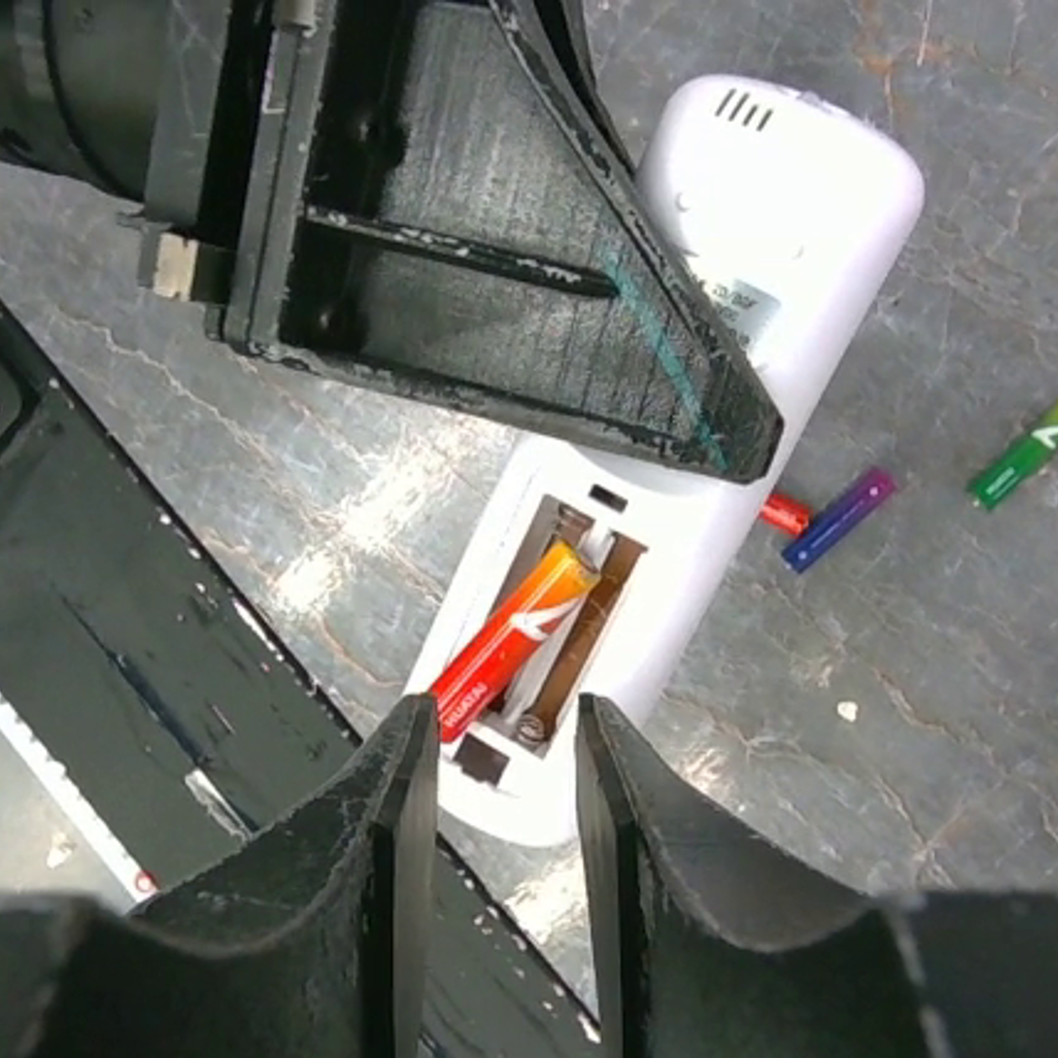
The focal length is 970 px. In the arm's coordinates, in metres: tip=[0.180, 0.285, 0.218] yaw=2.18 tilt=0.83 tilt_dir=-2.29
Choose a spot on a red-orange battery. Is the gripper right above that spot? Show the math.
Red-orange battery: at (530, 616)
Where the gripper would land: (544, 681)
Offset right in the image ≈ -0.001 m
Offset up in the image ≈ 0.013 m
Image right, in the arm's axes = (cos(yaw), sin(yaw)) = (cos(2.18), sin(2.18)) = (-0.572, 0.820)
Image up, in the arm's axes = (-sin(yaw), cos(yaw)) = (-0.820, -0.572)
Move = offset right * image right + offset up * image up = -0.001 * (-0.572, 0.820) + 0.013 * (-0.820, -0.572) = (-0.010, -0.008) m
New position = tip + move = (0.180, 0.285) + (-0.010, -0.008) = (0.170, 0.277) m
Distance to move = sqrt((-0.010)^2 + (-0.008)^2) = 0.013 m
Lined up (within 0.02 m)? 0.013 < 0.02, so yes
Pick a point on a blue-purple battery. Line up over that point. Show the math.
Blue-purple battery: at (831, 525)
Where the gripper would land: (544, 681)
Offset right in the image ≈ 0.061 m
Offset up in the image ≈ 0.026 m
Image right, in the arm's axes = (cos(yaw), sin(yaw)) = (cos(2.18), sin(2.18)) = (-0.572, 0.820)
Image up, in the arm's axes = (-sin(yaw), cos(yaw)) = (-0.820, -0.572)
Move = offset right * image right + offset up * image up = 0.061 * (-0.572, 0.820) + 0.026 * (-0.820, -0.572) = (-0.056, 0.035) m
New position = tip + move = (0.180, 0.285) + (-0.056, 0.035) = (0.124, 0.320) m
Distance to move = sqrt((-0.056)^2 + 0.035^2) = 0.066 m
Lined up before the move (within 0.02 m)? 0.066 >= 0.02, so no
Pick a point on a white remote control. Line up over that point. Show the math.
White remote control: at (787, 203)
Where the gripper would land: (544, 681)
Offset right in the image ≈ 0.041 m
Offset up in the image ≈ 0.078 m
Image right, in the arm's axes = (cos(yaw), sin(yaw)) = (cos(2.18), sin(2.18)) = (-0.572, 0.820)
Image up, in the arm's axes = (-sin(yaw), cos(yaw)) = (-0.820, -0.572)
Move = offset right * image right + offset up * image up = 0.041 * (-0.572, 0.820) + 0.078 * (-0.820, -0.572) = (-0.087, -0.011) m
New position = tip + move = (0.180, 0.285) + (-0.087, -0.011) = (0.093, 0.274) m
Distance to move = sqrt((-0.087)^2 + (-0.011)^2) = 0.088 m
Lined up before the move (within 0.02 m)? 0.088 >= 0.02, so no
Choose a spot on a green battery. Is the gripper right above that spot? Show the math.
Green battery: at (1041, 443)
Where the gripper would land: (544, 681)
Offset right in the image ≈ 0.124 m
Offset up in the image ≈ 0.052 m
Image right, in the arm's axes = (cos(yaw), sin(yaw)) = (cos(2.18), sin(2.18)) = (-0.572, 0.820)
Image up, in the arm's axes = (-sin(yaw), cos(yaw)) = (-0.820, -0.572)
Move = offset right * image right + offset up * image up = 0.124 * (-0.572, 0.820) + 0.052 * (-0.820, -0.572) = (-0.114, 0.072) m
New position = tip + move = (0.180, 0.285) + (-0.114, 0.072) = (0.066, 0.357) m
Distance to move = sqrt((-0.114)^2 + 0.072^2) = 0.135 m
Lined up (within 0.02 m)? 0.135 >= 0.02, so no
